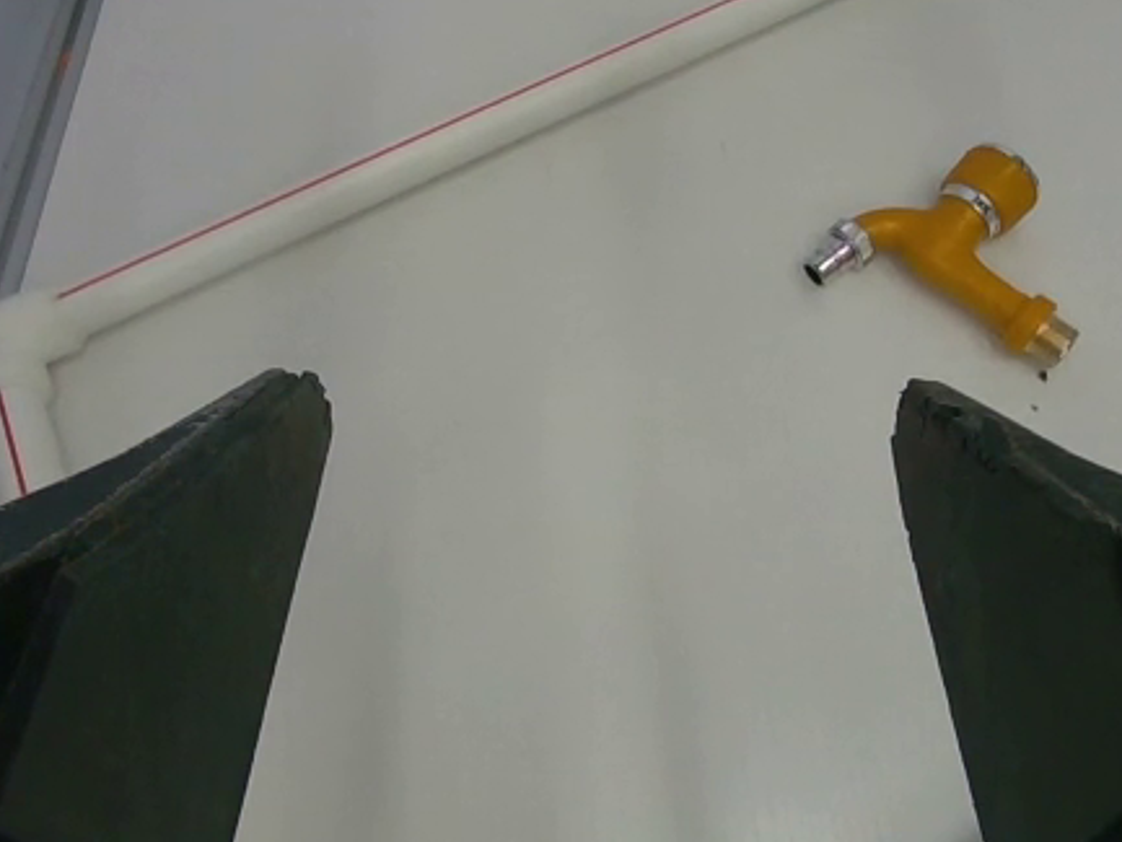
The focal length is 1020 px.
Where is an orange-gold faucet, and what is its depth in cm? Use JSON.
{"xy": [985, 195], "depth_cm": 44.7}
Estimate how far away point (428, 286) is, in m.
0.471
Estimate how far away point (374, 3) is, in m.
0.582
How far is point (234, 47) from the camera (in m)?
0.567
